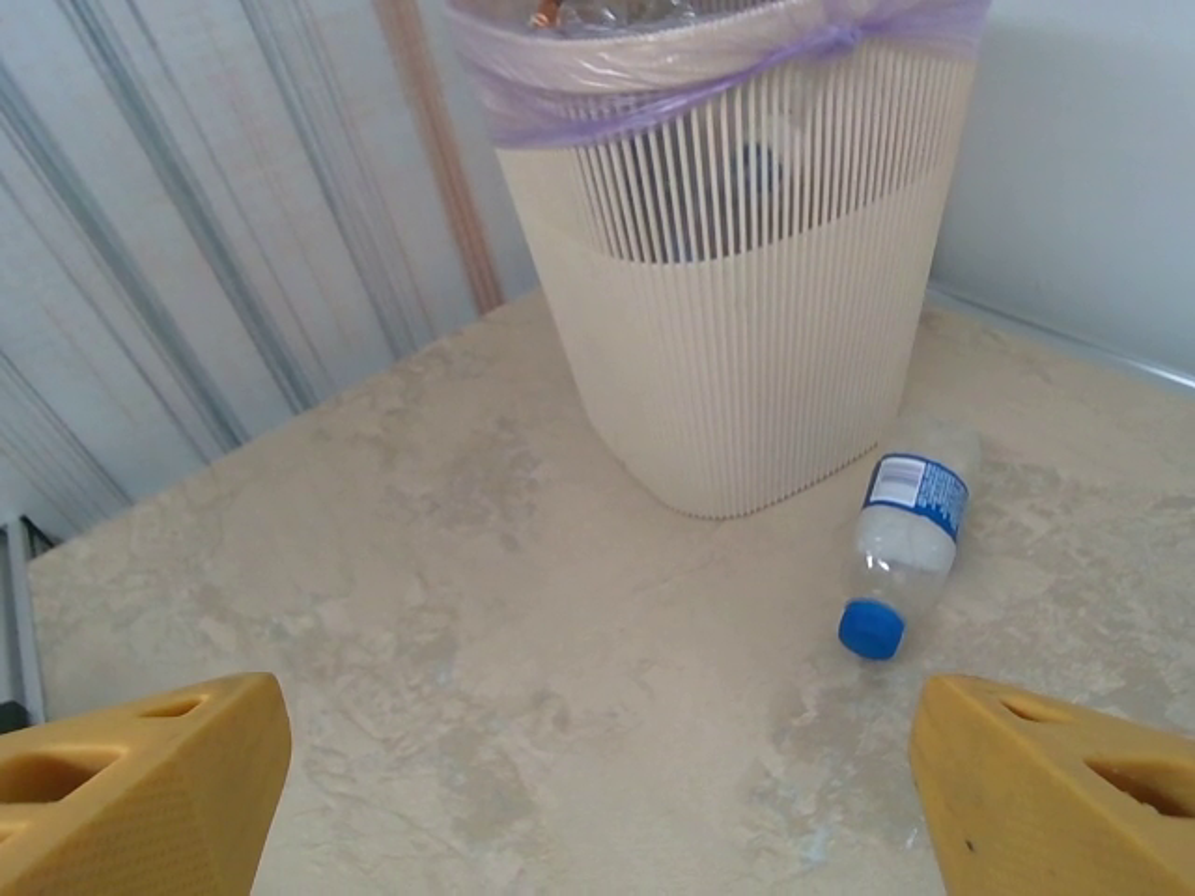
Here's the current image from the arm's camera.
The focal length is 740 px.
<question>The bin at (729, 176) doesn't move. Which way, right or left, does the bottle need to travel in the image to reach it?</question>
<answer>Left.</answer>
<question>The bin at (729, 176) won't move. To reach it, does the bottle go up or down in the image?</question>
<answer>Up.</answer>
<question>Is the 0.02 m opening of the gripper too small for the bottle?</question>
<answer>Yes.</answer>
